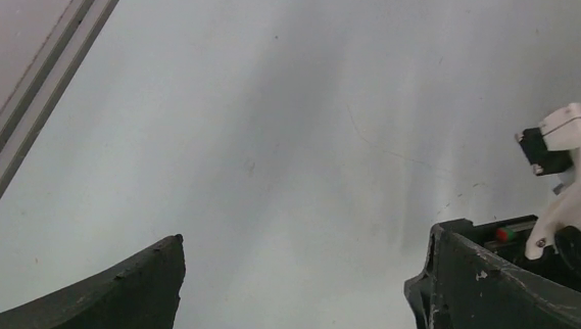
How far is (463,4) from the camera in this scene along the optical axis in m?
0.45

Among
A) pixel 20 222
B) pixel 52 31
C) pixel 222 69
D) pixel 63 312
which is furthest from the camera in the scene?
pixel 52 31

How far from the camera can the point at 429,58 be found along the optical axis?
0.43 m

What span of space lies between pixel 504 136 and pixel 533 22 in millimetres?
134

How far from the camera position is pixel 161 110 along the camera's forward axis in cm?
39.1

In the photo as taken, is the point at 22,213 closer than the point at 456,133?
Yes

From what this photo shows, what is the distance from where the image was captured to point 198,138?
0.39m

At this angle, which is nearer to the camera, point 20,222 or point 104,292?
point 104,292

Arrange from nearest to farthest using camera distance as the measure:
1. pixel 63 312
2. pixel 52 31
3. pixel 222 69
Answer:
pixel 63 312 < pixel 222 69 < pixel 52 31

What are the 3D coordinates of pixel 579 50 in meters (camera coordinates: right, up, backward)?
(0.303, 0.119, -0.447)

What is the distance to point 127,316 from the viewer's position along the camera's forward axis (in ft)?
0.35

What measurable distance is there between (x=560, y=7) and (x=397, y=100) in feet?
0.72

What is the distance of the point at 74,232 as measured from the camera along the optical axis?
14.07 inches

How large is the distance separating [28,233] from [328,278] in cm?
24.3

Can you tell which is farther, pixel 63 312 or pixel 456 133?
pixel 456 133

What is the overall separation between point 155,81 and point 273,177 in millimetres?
134

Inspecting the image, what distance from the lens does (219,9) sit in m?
0.42

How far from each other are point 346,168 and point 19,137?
0.943 feet

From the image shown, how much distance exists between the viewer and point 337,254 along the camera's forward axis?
36.9cm

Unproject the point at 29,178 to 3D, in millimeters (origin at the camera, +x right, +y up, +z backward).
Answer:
(-211, -12, -366)

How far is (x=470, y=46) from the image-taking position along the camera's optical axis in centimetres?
43.6

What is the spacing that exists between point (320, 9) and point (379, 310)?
28.4cm

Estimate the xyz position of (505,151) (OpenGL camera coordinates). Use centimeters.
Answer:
(20.6, 1.2, -40.9)
